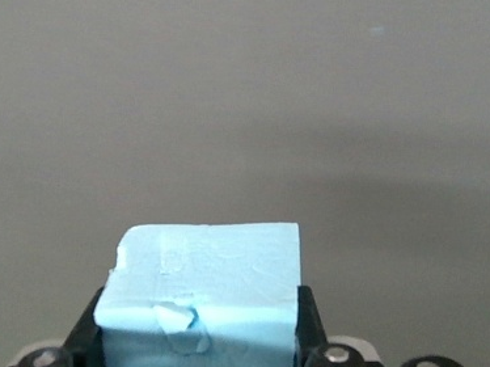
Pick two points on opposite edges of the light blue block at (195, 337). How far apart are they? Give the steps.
True size ≈ 5.0 cm
Endpoints: (104, 337), (294, 337)
Size in pixels = 294 − 104 = 190 px
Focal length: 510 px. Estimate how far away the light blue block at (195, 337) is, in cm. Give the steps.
Distance = focal length × true size / size in pixels = 510 × 5.0 / 190 = 13.4 cm
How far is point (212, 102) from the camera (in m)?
0.54
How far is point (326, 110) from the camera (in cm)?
54.0
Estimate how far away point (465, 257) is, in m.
0.59
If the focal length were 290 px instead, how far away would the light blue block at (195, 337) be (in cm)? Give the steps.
Distance = focal length × true size / size in pixels = 290 × 5.0 / 190 = 7.6 cm
